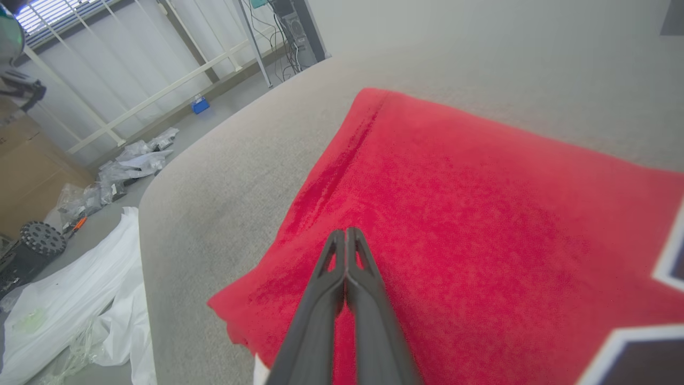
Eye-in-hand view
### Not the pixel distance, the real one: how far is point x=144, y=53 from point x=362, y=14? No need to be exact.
153 centimeters

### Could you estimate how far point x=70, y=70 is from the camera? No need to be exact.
141 centimeters

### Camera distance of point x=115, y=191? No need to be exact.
138 centimeters

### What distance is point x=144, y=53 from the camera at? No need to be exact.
157 centimeters

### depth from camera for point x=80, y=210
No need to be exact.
133 centimeters

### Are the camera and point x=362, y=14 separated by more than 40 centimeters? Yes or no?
yes

